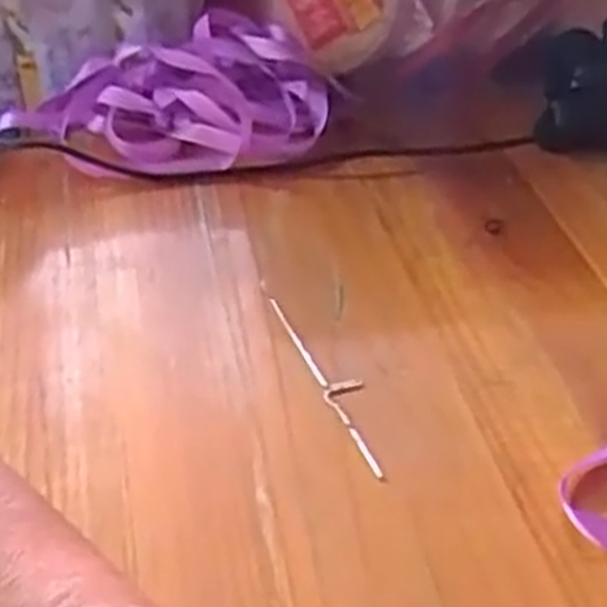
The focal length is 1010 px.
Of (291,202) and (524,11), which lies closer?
(291,202)

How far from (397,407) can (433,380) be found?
0.020 metres

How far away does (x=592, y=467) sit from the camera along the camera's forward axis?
1.113 feet

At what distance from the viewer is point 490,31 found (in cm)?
60.3

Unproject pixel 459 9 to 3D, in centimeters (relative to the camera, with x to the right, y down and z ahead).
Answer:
(9.0, -16.8, 59.6)

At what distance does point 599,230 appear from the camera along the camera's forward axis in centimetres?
47.8

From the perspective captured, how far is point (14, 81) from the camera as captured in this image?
59.4 cm

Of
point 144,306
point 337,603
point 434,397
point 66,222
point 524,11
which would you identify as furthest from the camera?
point 524,11

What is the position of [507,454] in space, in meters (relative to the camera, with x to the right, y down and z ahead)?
(0.072, 0.053, 0.350)

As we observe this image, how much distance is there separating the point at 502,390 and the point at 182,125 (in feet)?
0.785

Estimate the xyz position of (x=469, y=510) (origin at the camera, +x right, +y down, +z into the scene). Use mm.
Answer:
(55, 69, 329)

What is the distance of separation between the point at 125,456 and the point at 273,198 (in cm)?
18.1

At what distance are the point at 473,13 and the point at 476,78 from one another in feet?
0.128

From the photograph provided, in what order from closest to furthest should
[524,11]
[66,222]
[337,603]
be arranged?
[337,603], [66,222], [524,11]

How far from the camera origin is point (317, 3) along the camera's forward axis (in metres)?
0.591

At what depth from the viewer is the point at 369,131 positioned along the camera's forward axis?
546 millimetres

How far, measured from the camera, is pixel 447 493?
33.6 cm

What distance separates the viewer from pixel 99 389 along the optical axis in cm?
39.0

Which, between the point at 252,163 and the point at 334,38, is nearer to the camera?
the point at 252,163

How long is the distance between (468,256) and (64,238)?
0.188m

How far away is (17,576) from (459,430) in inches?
7.12

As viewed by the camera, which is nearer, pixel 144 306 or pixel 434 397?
pixel 434 397

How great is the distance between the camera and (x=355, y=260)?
1.496ft
